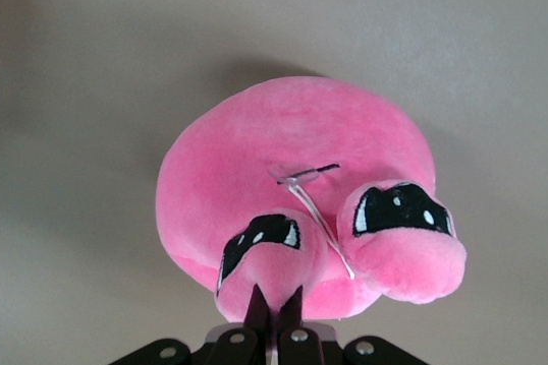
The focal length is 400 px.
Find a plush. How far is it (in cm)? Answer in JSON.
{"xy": [297, 185], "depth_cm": 20.9}
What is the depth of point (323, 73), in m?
0.37
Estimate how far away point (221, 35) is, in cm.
36.2
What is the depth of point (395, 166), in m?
0.21
